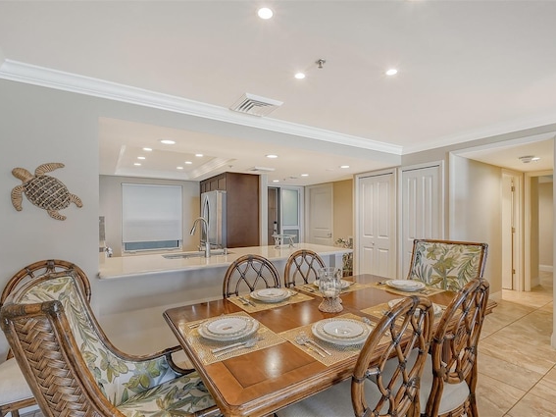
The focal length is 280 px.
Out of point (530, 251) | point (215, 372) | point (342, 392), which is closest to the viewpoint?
point (215, 372)

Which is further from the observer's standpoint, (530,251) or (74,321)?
(530,251)

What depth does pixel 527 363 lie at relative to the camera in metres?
2.50

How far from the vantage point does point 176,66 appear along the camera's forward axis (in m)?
1.94

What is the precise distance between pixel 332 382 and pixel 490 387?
202cm

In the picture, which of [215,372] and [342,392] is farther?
[342,392]

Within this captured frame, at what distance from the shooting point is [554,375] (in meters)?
2.33

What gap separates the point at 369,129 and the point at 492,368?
2.64 metres

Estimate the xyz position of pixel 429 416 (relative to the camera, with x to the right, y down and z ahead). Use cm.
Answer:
(70, 96, 128)

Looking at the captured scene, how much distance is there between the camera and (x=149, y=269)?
89.6 inches

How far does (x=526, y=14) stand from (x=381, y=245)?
12.1 ft

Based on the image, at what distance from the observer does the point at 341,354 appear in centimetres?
117

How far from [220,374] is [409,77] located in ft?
7.22

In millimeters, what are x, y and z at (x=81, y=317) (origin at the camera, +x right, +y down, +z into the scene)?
(-877, 488, 1296)

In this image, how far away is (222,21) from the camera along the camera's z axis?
1482 mm

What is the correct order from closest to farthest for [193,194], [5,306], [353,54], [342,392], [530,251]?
1. [5,306]
2. [342,392]
3. [353,54]
4. [530,251]
5. [193,194]

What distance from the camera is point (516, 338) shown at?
3.01 m

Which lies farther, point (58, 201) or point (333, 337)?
point (58, 201)

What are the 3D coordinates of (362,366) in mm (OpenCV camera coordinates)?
(281, 524, 931)

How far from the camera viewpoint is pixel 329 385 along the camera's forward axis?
103cm

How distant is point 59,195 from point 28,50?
0.91m

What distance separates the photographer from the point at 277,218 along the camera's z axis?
735 cm

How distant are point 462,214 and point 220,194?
12.4 ft
